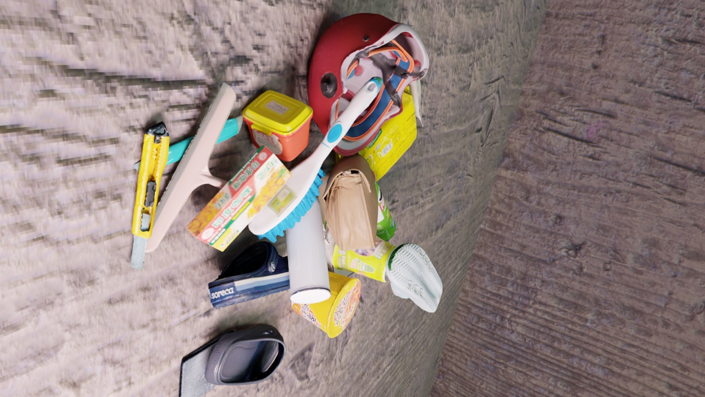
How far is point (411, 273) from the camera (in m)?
1.069
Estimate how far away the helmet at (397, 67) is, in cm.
87.2
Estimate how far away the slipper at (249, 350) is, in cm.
93.9
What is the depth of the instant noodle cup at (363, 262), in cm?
111.4
